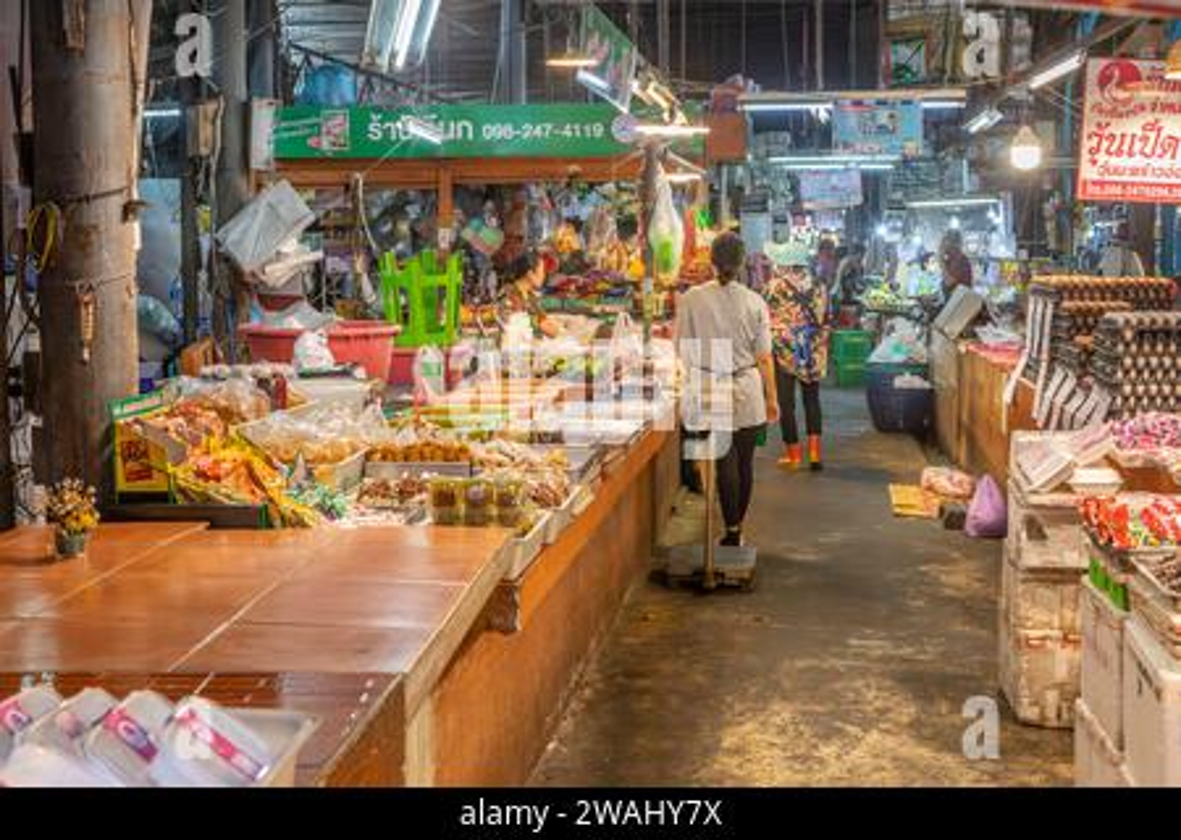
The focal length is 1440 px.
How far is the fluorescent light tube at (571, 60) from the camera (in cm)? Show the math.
Edges: (545, 60), (597, 60)
True size: about 37.4 cm
Size in the image = 597 - 545 = 52 px
Depth = focal length * true size / size in the image = 1440 * 37.4 / 52 = 1035.7 cm
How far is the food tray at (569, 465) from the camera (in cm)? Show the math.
Edges: (534, 448), (603, 449)
True size: about 30.0 cm
Size in the image = sqrt((603 - 534)^2 + (449 - 448)^2) = 69 px
Depth = focal length * true size / size in the image = 1440 * 30.0 / 69 = 626.1 cm
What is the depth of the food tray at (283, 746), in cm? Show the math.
Edges: (233, 715), (310, 716)
True size: about 11.5 cm
Size in the image = sqrt((310 - 233)^2 + (716 - 715)^2) = 77 px
Depth = focal length * true size / size in the image = 1440 * 11.5 / 77 = 215.1 cm
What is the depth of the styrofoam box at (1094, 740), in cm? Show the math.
Edges: (1081, 698), (1080, 786)
True size: about 27.0 cm
Size in the image = sqrt((1081 - 1080)^2 + (786 - 698)^2) = 88 px
Depth = focal length * true size / size in the image = 1440 * 27.0 / 88 = 441.8 cm
